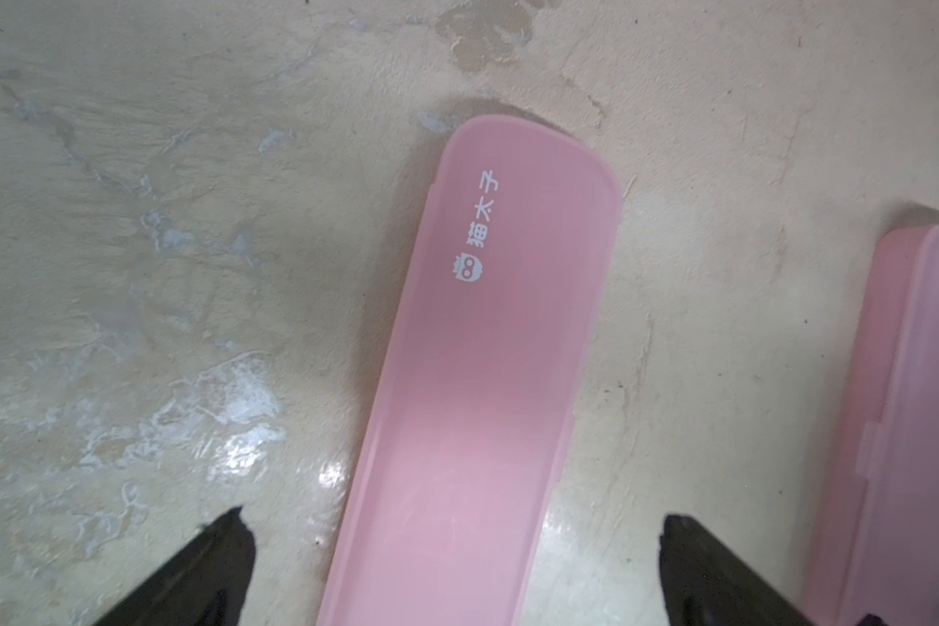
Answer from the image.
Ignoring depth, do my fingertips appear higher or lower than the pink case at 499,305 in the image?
lower
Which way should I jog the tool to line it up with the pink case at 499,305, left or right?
right
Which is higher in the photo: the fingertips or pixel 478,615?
the fingertips
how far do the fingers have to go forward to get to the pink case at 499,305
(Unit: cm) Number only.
7.6
